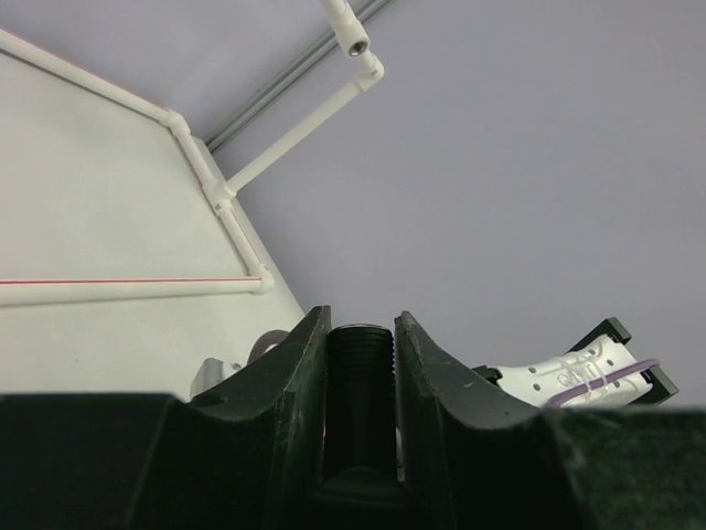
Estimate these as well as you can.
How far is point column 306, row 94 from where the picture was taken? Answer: 947 millimetres
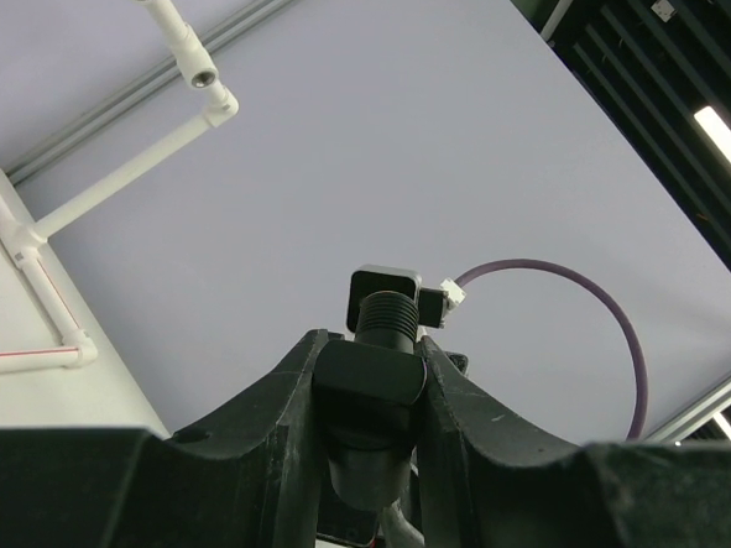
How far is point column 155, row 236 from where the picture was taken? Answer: 867 millimetres
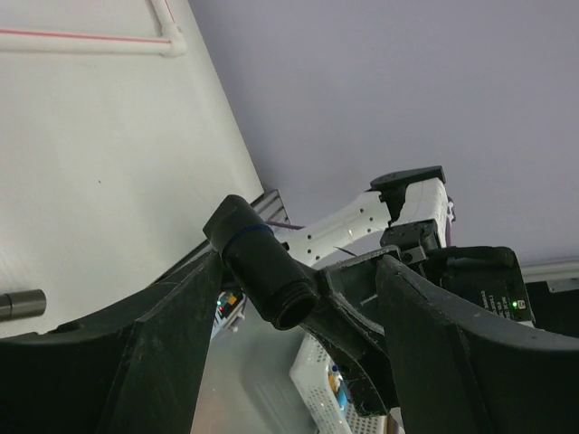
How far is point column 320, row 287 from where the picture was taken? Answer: 176 millimetres
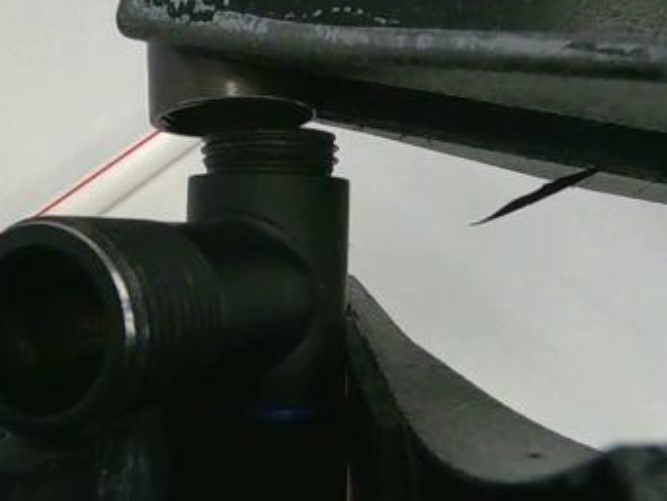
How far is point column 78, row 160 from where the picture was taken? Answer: 455 millimetres
